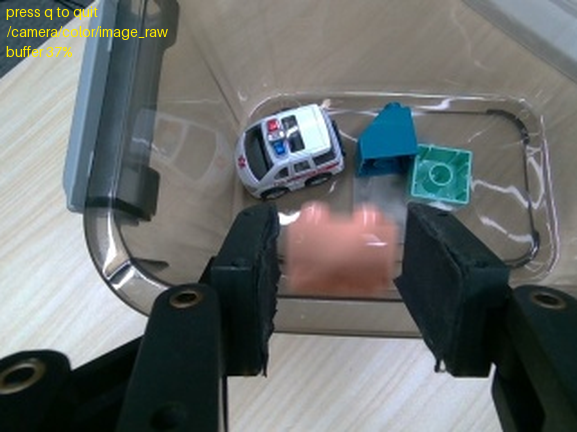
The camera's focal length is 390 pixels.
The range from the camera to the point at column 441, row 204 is 22.2 centimetres.
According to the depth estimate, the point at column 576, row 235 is 23.1 centimetres from the camera.
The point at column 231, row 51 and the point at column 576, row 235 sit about 25.6 centimetres from each other.
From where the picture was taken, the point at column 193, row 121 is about 18.8 centimetres away.
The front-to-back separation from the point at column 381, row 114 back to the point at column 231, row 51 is 5.7 centimetres.
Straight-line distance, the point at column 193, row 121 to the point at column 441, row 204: 14.2 centimetres.
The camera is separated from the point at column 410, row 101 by 25.6 centimetres.
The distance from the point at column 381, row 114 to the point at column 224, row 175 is 9.8 centimetres.
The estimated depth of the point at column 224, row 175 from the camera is 23.5 centimetres.
